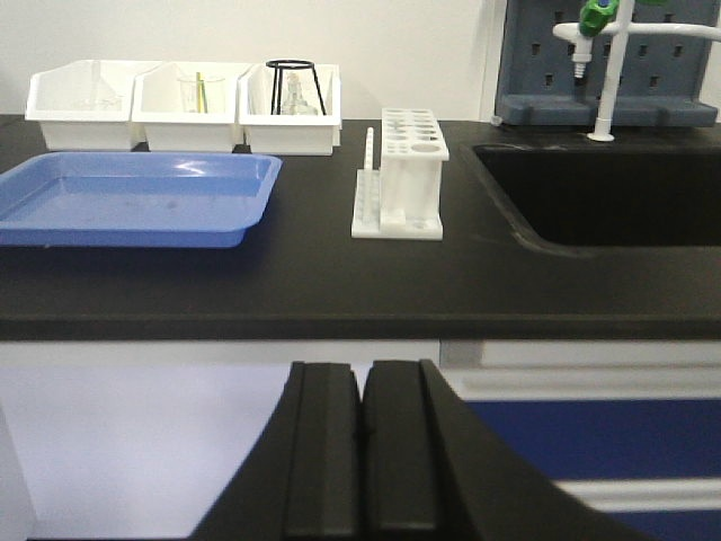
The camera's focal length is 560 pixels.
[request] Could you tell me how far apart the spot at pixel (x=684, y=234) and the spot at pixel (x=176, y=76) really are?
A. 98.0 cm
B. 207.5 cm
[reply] A
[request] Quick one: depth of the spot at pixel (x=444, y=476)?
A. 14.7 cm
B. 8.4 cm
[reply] B
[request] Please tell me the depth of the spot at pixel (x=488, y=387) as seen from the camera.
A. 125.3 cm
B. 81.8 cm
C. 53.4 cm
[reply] C
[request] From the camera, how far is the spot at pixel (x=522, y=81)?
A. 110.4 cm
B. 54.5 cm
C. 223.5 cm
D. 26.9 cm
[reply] A
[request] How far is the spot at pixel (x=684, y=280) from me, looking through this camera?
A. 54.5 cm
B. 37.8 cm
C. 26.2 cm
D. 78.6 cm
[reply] A
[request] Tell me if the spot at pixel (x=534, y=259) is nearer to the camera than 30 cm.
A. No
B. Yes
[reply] A
